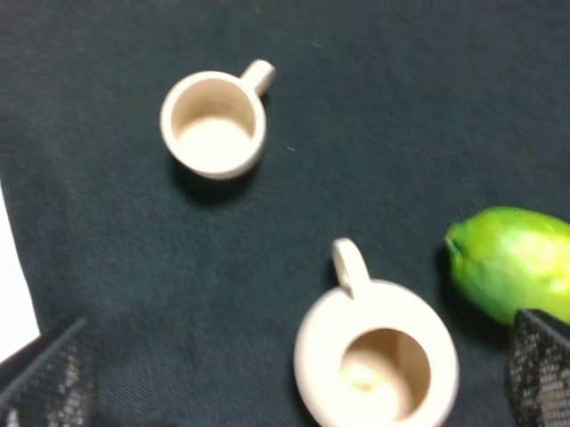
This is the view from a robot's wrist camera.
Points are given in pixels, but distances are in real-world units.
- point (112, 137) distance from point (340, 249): 16 cm.
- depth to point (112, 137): 33 cm.
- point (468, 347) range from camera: 33 cm.
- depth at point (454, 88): 34 cm.
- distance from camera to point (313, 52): 34 cm.
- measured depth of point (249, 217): 33 cm.
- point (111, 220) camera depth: 33 cm.
